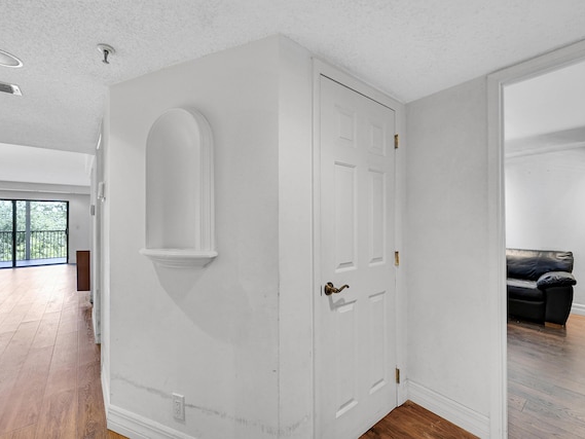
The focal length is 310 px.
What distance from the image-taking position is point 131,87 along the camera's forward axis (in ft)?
6.43

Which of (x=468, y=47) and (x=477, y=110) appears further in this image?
(x=477, y=110)

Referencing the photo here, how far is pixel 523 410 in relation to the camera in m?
2.15

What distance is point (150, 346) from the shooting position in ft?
6.09

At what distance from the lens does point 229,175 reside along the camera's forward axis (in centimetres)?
161

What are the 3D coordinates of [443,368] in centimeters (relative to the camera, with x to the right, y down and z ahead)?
(103, 101, 212)

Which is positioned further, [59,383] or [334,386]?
[59,383]

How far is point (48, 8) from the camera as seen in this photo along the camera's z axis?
132cm

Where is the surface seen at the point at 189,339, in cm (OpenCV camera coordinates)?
(-56, 66, 172)

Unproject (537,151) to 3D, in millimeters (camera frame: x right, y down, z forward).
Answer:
(3627, -1007, 4637)

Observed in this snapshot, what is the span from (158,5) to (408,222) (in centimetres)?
197

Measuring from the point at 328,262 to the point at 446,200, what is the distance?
0.99m

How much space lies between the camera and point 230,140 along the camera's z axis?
1614 millimetres

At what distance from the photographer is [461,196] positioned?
6.73 ft

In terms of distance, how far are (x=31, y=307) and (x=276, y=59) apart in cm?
568

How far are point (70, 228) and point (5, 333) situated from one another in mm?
7494

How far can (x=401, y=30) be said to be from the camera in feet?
4.81

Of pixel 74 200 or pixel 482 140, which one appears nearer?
pixel 482 140

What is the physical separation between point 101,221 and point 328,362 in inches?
89.5

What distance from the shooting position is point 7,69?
184 cm

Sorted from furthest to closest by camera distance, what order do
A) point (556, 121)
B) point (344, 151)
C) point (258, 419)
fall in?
point (556, 121) > point (344, 151) > point (258, 419)

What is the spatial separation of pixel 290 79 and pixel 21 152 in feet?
18.0

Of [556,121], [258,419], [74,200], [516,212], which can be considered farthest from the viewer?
[74,200]
